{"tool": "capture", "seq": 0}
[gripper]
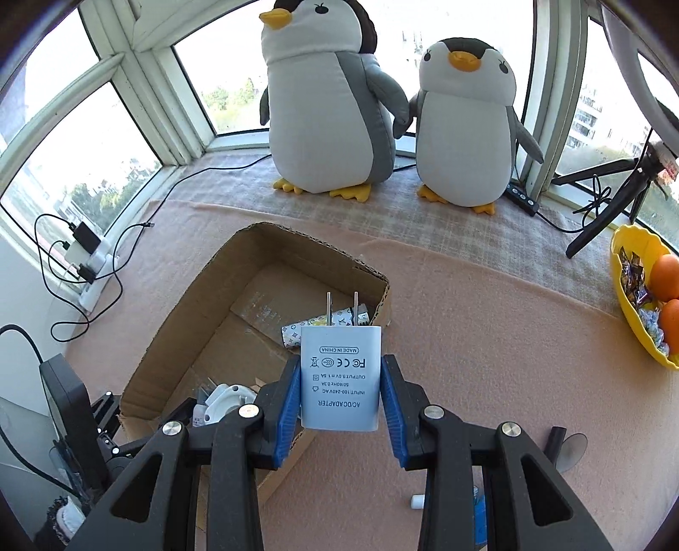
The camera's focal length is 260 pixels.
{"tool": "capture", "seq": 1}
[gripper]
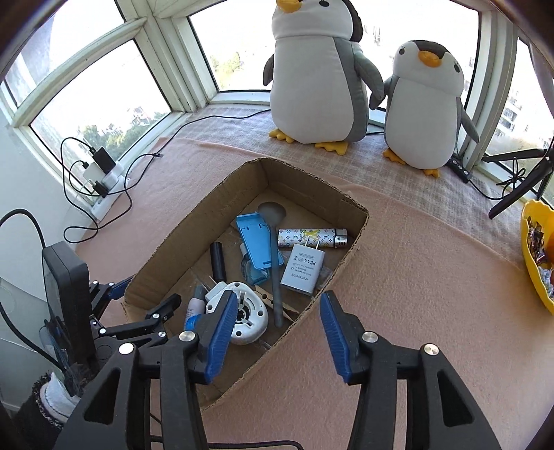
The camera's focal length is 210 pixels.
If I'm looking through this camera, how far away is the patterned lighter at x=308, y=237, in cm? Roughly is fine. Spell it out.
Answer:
Twenty-four centimetres.
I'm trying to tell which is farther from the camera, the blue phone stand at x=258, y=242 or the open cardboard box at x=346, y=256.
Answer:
The blue phone stand.
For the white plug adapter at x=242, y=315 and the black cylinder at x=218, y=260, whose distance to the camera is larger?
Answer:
The black cylinder.
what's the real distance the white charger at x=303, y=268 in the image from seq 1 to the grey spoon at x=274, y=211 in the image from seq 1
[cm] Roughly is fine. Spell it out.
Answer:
Nine centimetres.
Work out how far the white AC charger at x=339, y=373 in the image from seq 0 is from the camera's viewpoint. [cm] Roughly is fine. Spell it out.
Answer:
Eleven centimetres.
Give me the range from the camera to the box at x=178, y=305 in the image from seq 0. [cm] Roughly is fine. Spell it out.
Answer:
Twenty-two centimetres.
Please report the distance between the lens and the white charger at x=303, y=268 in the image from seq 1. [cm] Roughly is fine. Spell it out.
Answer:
Twenty-two centimetres.
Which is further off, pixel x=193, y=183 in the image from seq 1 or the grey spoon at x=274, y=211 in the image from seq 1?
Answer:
Pixel x=193, y=183 in the image from seq 1.
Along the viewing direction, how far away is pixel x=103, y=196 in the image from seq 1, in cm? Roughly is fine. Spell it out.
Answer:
Thirty-eight centimetres.
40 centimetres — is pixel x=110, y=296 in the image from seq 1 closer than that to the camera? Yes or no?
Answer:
Yes.
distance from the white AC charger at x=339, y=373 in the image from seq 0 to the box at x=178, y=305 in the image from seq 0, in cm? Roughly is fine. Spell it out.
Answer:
Twenty centimetres.
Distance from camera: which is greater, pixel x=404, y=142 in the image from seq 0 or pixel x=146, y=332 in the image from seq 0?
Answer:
Pixel x=404, y=142 in the image from seq 0.
